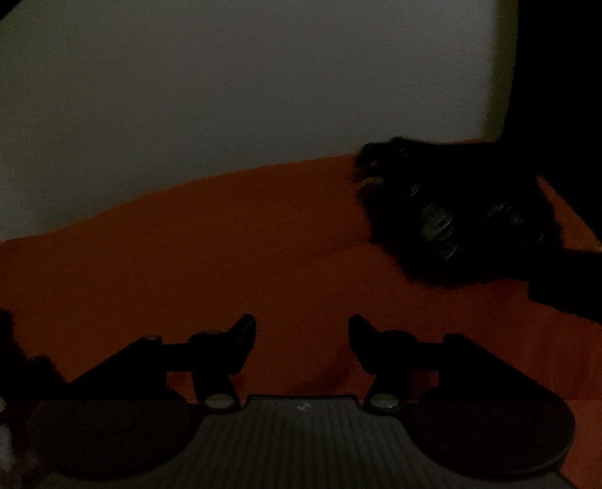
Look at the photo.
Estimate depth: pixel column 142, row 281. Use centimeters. 38.7
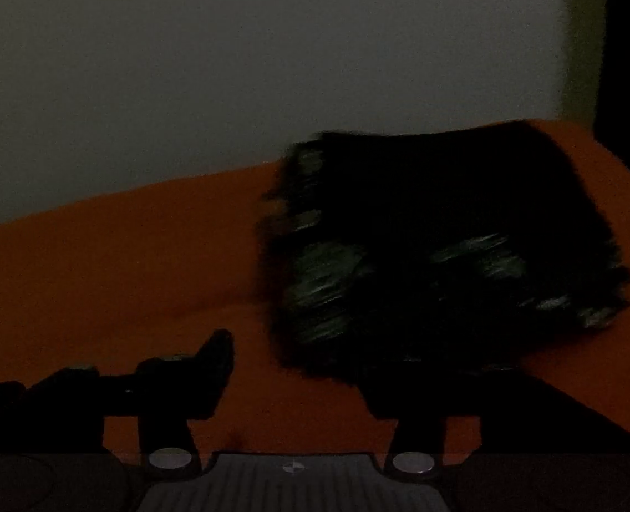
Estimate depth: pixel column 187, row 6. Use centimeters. 50.5
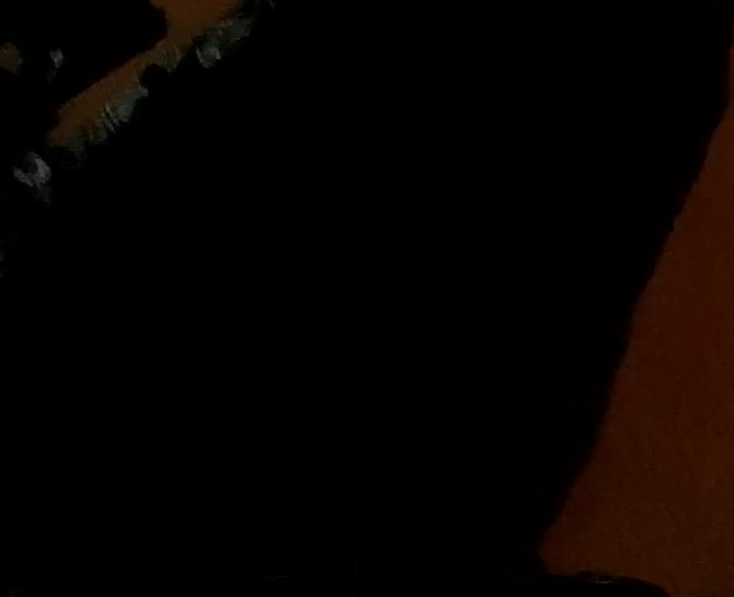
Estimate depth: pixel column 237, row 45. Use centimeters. 40.6
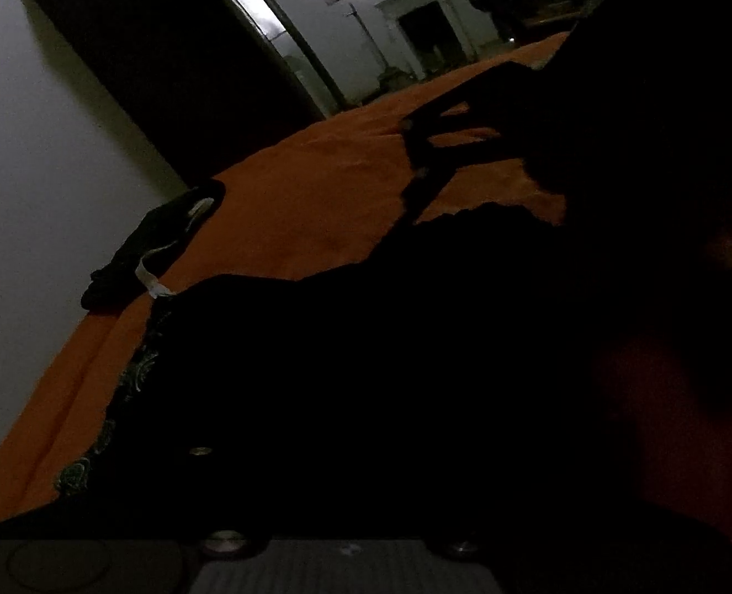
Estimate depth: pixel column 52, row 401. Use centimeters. 57.7
